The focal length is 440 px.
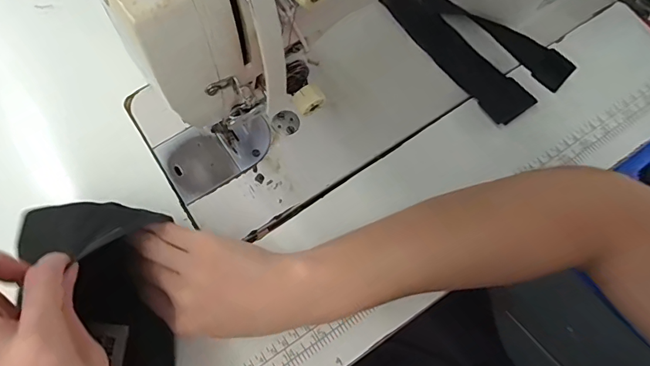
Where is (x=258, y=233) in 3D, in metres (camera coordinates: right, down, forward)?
(-0.056, 0.041, 0.364)

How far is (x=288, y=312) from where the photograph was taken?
0.29 metres

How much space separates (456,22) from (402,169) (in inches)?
6.44

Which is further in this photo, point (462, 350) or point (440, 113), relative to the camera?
point (462, 350)

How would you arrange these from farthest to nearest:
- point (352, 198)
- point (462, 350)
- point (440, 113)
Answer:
point (462, 350)
point (440, 113)
point (352, 198)

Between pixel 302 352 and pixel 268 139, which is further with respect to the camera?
pixel 268 139

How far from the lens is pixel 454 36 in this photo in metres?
0.44

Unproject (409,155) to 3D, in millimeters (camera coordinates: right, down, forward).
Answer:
(70, -25, 395)

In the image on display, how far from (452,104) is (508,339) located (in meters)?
0.31

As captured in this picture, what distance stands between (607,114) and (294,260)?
1.021 ft

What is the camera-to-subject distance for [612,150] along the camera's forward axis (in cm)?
41.3

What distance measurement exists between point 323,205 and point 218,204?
87 millimetres

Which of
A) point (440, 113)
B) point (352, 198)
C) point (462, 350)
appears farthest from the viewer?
point (462, 350)

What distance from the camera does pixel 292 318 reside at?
292mm

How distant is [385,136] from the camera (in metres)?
0.40

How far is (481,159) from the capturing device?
400 millimetres

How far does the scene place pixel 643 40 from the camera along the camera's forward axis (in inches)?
17.84

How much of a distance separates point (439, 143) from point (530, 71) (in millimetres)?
114

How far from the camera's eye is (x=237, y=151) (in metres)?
0.38

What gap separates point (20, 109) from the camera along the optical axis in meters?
0.38

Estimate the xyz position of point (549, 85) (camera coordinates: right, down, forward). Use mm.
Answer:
(196, -88, 425)

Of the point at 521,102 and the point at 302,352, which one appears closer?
the point at 302,352

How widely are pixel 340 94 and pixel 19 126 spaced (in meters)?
0.30
